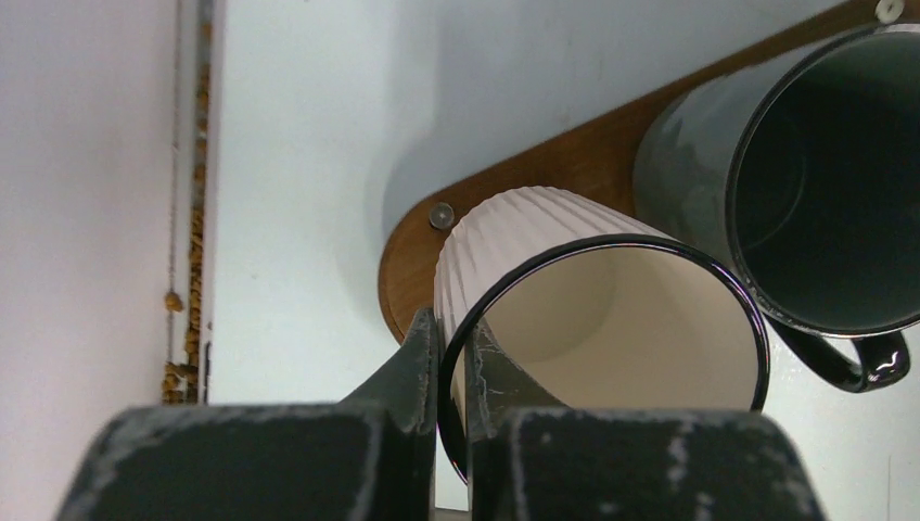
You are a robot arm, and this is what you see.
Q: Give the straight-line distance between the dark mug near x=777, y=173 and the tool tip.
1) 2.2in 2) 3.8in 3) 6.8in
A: 3) 6.8in
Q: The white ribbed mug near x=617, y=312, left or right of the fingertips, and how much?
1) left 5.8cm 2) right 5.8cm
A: 2) right 5.8cm
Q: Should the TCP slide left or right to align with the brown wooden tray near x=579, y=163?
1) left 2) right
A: 2) right
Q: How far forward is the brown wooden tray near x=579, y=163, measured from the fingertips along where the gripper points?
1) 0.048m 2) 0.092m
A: 2) 0.092m
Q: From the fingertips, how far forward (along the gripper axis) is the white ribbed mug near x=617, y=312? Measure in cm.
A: 1.4cm
